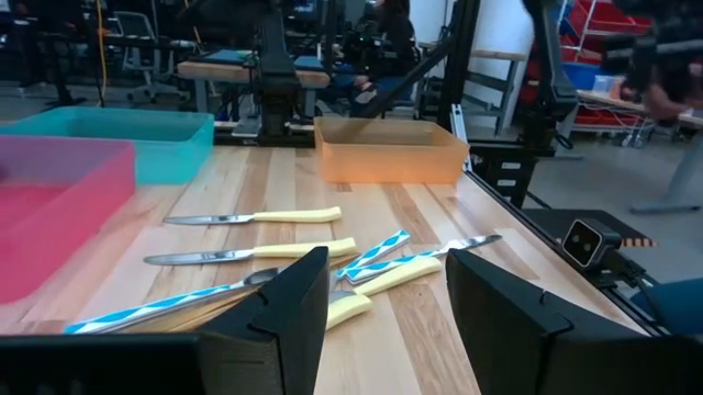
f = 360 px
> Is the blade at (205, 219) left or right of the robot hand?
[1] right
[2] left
2
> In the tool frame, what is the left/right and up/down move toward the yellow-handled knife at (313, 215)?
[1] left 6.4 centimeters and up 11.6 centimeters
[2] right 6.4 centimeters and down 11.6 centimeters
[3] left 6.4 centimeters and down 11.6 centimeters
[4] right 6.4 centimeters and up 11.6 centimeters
3
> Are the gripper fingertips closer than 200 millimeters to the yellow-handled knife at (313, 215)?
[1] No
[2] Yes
1
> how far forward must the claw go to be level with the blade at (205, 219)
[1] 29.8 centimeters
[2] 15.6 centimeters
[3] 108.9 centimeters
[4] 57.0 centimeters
1
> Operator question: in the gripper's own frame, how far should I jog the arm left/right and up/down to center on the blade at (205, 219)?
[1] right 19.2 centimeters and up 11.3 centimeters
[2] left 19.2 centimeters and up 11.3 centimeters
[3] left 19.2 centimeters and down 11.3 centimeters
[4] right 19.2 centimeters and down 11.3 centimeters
3
